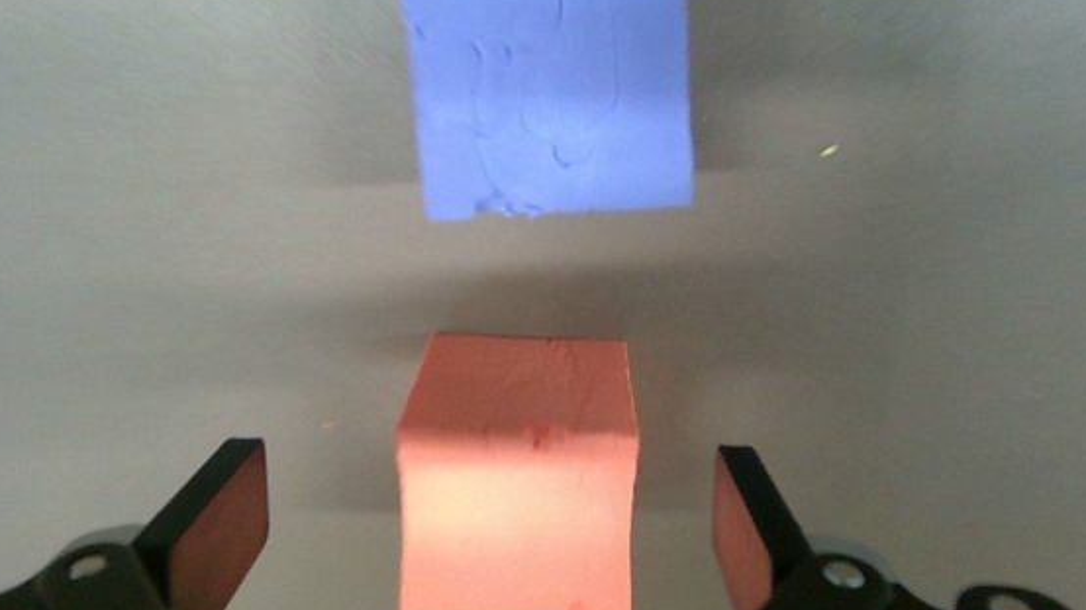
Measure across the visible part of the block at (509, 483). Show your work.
Actual size ≈ 5.9 cm
Endpoints: (400, 479), (632, 489)
Apparent size = √((632 - 400)² + (489 - 479)²) = 232 px
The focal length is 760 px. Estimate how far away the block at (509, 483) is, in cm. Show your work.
Depth = focal length · actual size / apparent size = 760 · 5.9 / 232 = 19.3 cm
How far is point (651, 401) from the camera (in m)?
0.249
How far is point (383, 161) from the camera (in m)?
0.231
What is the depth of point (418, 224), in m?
0.236
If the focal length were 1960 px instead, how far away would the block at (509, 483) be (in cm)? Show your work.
Depth = focal length · actual size / apparent size = 1960 · 5.9 / 232 = 49.8 cm
